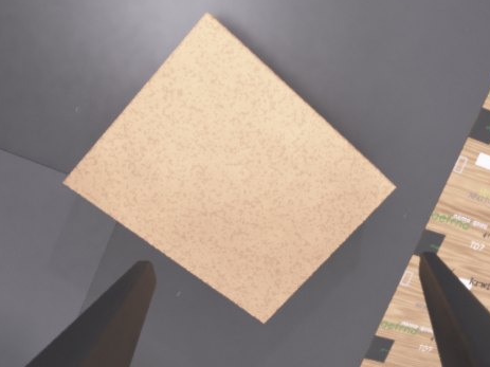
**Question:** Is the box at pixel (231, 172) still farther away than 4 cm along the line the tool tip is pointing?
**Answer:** Yes.

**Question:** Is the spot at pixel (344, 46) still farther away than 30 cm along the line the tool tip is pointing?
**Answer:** No.

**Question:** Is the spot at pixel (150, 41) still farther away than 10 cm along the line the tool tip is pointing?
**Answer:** Yes.

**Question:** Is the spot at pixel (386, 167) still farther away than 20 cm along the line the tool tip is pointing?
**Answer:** No.

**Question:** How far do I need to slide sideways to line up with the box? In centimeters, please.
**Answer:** 3.0 cm to the left.

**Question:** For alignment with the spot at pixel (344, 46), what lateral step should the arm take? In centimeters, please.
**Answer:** 2.7 cm to the right.

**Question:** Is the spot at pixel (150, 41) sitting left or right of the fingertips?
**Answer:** Left.

